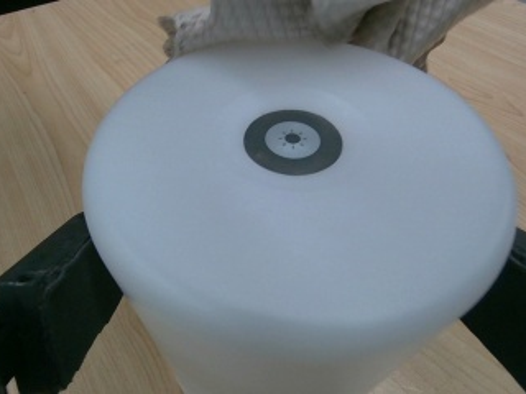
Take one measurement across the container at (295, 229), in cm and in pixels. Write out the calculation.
Real size ≈ 7.7 cm
Edges: (86, 219), (515, 219)
Apparent size = 515 − 86 = 429 px
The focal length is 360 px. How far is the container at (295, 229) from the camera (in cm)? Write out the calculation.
Distance = focal length × real size / apparent size = 360 × 7.7 / 429 = 6.5 cm
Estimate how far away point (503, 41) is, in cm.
33.0
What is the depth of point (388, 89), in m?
0.079
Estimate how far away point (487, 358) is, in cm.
15.4
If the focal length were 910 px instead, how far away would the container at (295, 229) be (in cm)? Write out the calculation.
Distance = focal length × real size / apparent size = 910 × 7.7 / 429 = 16.3 cm
